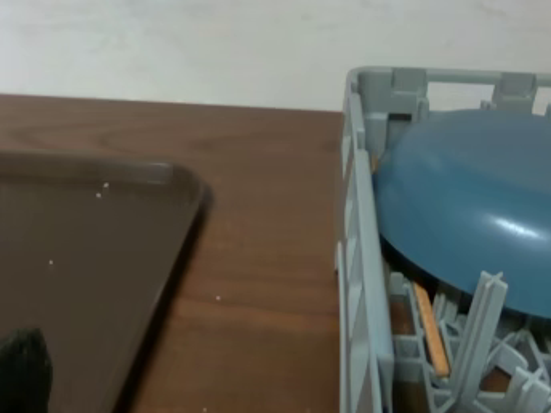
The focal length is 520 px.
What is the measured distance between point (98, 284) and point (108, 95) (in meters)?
0.352

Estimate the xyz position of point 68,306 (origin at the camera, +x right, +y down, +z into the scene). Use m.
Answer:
(-0.132, 0.064, 0.341)

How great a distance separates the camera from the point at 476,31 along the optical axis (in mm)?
546

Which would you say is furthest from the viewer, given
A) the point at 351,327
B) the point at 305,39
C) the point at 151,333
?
the point at 305,39

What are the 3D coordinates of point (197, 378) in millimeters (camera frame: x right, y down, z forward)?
(-43, 96, 300)

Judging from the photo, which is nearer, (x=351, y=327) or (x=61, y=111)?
(x=351, y=327)

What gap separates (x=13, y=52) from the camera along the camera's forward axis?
626mm

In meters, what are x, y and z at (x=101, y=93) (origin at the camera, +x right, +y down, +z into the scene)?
(-0.213, -0.140, 0.641)

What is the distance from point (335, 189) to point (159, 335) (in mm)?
211

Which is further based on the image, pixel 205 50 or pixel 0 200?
pixel 205 50

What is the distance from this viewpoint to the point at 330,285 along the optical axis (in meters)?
0.364

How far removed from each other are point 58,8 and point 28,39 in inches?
2.28

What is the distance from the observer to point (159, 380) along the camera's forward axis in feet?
0.980

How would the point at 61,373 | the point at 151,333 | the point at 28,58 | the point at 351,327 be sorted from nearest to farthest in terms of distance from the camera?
the point at 351,327
the point at 61,373
the point at 151,333
the point at 28,58

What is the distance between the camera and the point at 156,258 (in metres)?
0.381

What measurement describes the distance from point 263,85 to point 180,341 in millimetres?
369

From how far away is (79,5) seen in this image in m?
0.586

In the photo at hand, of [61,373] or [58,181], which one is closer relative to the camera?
[61,373]

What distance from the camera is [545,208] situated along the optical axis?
0.254 m

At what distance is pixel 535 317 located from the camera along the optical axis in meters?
0.302

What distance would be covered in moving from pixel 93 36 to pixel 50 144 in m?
0.152

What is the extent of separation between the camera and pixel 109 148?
53.2 cm

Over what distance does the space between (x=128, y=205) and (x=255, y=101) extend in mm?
243
